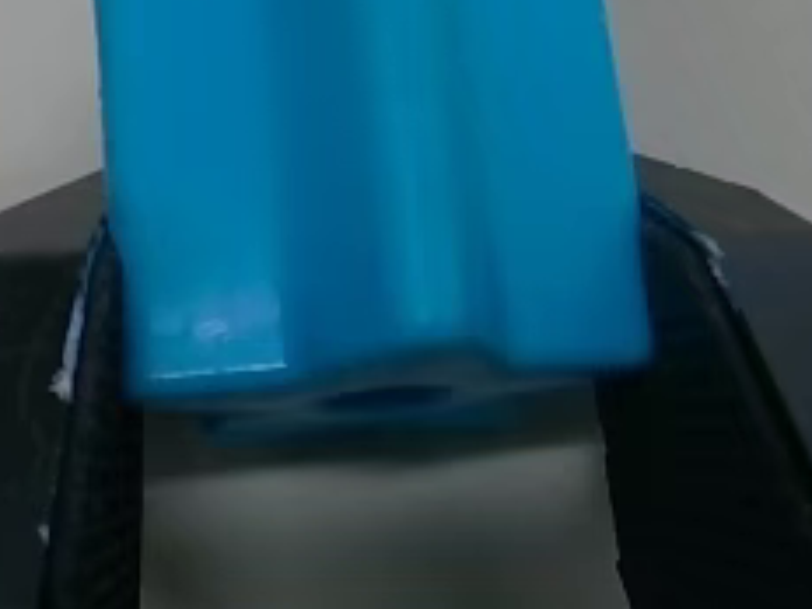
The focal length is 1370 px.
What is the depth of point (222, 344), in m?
0.076
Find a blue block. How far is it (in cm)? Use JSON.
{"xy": [372, 190], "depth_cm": 7.3}
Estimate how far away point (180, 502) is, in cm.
9.5
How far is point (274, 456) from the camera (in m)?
0.096
